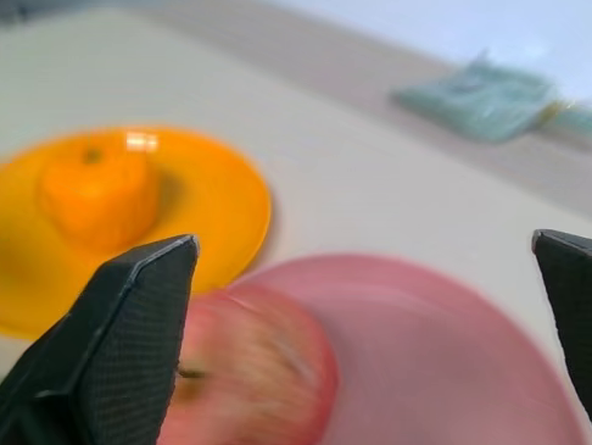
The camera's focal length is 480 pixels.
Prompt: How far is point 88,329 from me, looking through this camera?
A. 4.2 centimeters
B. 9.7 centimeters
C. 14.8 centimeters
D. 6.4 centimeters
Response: D.

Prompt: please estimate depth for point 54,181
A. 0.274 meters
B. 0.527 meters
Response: A.

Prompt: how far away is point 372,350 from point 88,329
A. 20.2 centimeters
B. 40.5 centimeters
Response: A.

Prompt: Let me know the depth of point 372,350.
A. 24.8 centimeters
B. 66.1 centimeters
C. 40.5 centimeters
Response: A.

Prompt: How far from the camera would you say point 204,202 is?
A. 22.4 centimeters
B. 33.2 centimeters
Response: B.

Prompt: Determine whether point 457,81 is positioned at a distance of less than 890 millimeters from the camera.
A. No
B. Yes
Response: B.

